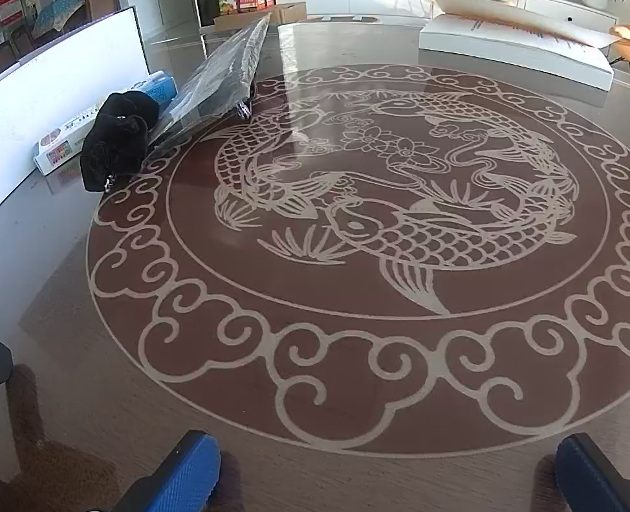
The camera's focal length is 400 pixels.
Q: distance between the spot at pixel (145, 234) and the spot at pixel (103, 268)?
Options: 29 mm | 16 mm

29 mm

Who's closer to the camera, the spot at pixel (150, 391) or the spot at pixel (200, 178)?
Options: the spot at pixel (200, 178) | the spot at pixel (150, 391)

the spot at pixel (150, 391)

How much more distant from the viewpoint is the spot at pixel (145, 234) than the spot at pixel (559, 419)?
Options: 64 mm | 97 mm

97 mm

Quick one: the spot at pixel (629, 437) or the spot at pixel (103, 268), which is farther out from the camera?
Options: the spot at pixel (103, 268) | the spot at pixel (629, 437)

the spot at pixel (103, 268)

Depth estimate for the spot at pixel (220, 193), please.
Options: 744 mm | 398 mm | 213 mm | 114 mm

213 mm

